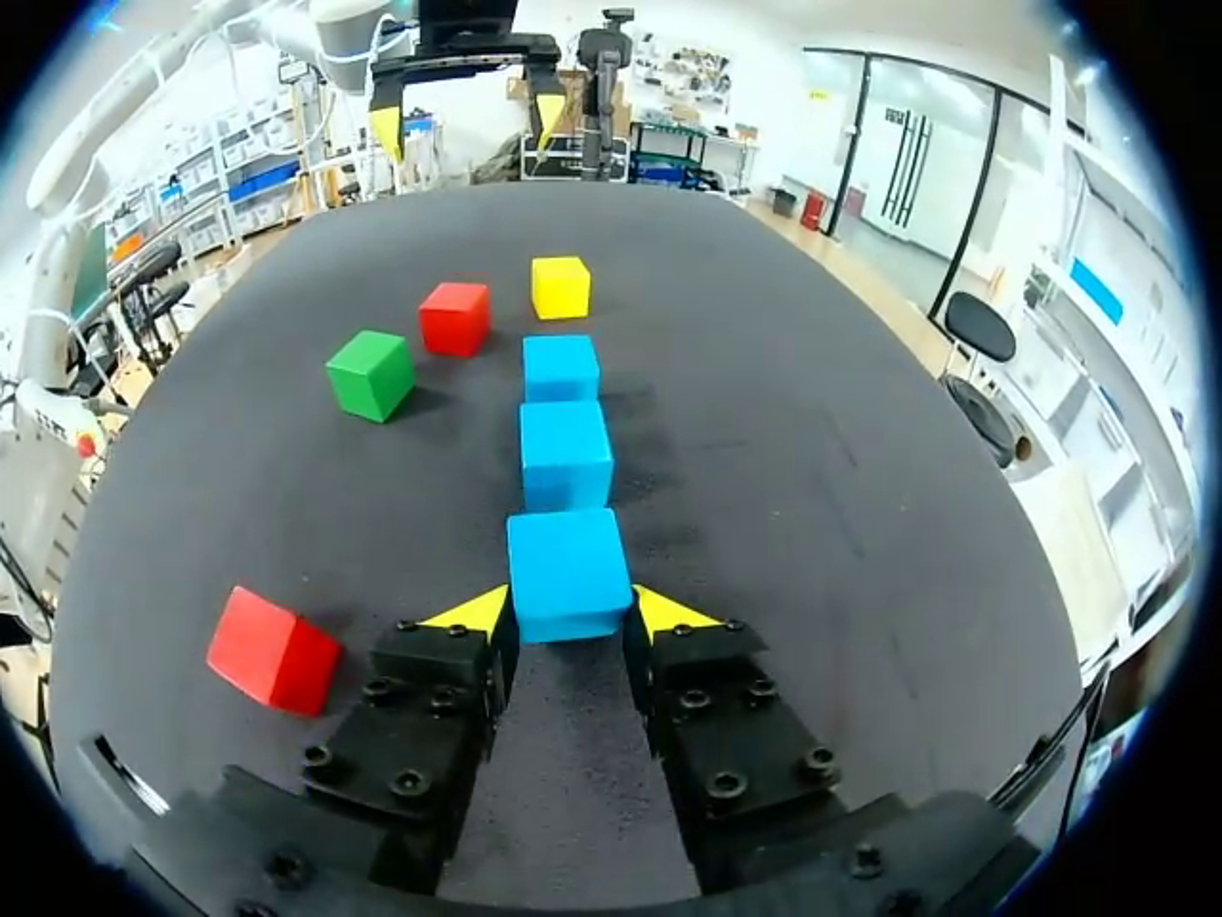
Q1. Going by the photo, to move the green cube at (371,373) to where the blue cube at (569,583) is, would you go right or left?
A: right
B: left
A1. A

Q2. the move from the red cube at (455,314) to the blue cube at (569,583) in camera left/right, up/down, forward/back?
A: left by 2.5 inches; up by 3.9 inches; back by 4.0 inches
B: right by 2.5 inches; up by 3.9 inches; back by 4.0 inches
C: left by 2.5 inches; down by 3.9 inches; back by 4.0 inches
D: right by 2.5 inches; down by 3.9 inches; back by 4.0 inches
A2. D

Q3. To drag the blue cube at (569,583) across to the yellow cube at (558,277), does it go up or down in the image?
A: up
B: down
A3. A

